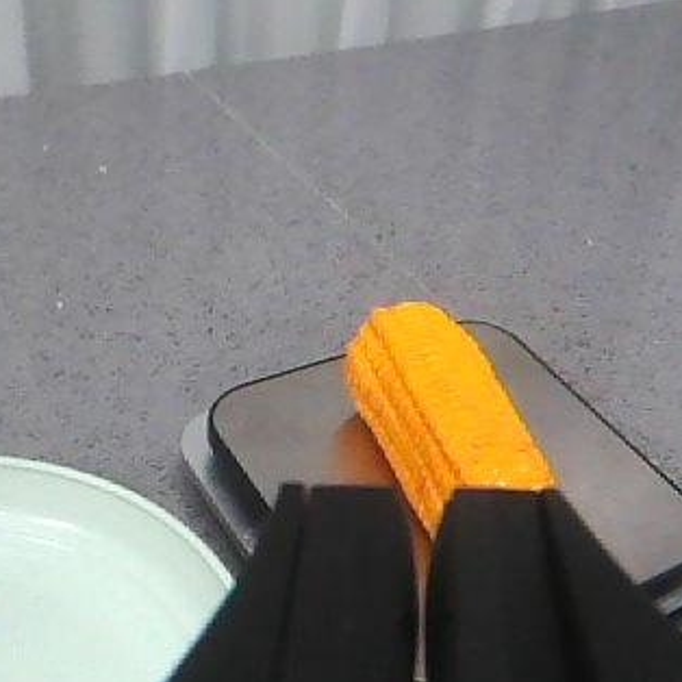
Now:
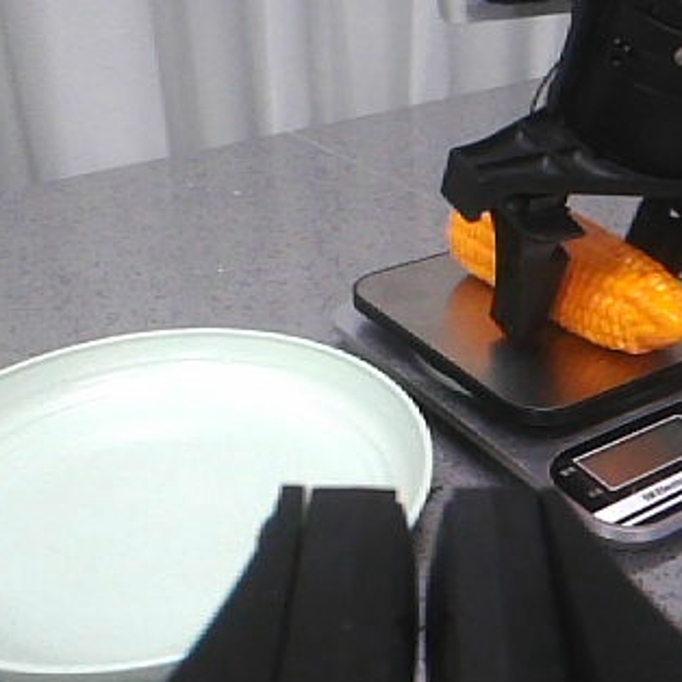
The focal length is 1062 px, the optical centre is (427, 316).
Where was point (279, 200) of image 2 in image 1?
[153, 189]
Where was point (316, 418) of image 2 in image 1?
[133, 610]
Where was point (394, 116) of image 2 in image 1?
[317, 65]
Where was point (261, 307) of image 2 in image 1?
[100, 378]
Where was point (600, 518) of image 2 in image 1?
out of view
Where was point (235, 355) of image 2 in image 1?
[39, 498]
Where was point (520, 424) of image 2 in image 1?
hidden
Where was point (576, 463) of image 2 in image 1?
out of view
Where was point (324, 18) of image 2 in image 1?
out of view
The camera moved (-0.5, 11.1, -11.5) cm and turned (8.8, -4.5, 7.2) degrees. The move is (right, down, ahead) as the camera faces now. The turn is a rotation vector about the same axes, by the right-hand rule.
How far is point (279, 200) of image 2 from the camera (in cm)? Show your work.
Match in image 1: (153, 189)
Lens distortion: small
With the camera's turn undone = (153, 189) rotated by (-8.8, 4.5, -7.2) degrees = (238, 383)
Parallax in y = 383 - 200 = 183 px
Pixels from centre = 383 - 316 = 67 px
Depth = (focal length * move down - pixels from centre * move ahead) / parallax = (1062 * 11.1 - 67 * (-11.5)) / 183 = (11788.2 - (-770.5)) / 183 = 12558.7 / 183 = 68.6 cm
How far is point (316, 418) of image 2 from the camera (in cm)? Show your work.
Match in image 1: (133, 610)
Lens distortion: small
With the camera's turn undone = (133, 610) rotated by (-8.8, 4.5, -7.2) degrees = (257, 819)
Parallax in y = 819 - 418 = 401 px
Pixels from centre = 819 - 316 = 503 px
Depth = (focal length * move down - pixels from centre * move ahead) / parallax = (1062 * 11.1 - 503 * (-11.5)) / 401 = (11788.2 - (-5784.5)) / 401 = 17572.7 / 401 = 43.8 cm
